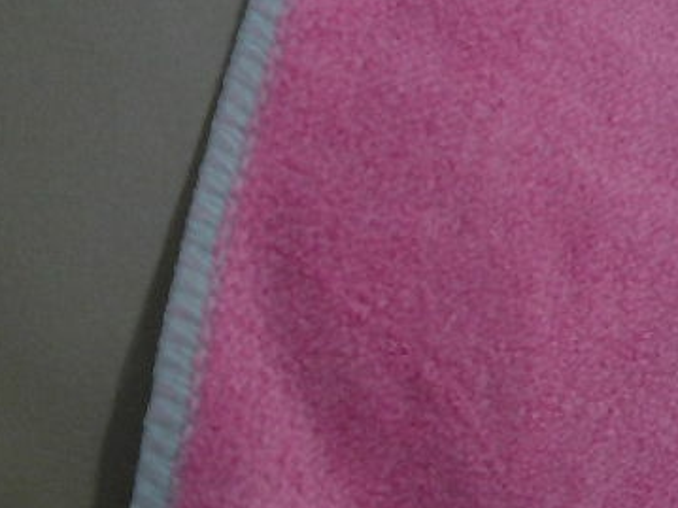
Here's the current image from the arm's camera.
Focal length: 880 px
What distance is there between the surface at x=393, y=352 and the surface at x=552, y=278? Answer in mm. Leave out the unit. -> 40
Q: distance between the surface at x=395, y=40 and the surface at x=263, y=119? Answer in mm. Leave out the unit. -> 32
Give me the depth of the surface at x=263, y=119. Answer in mm. Leave out the unit. -> 161
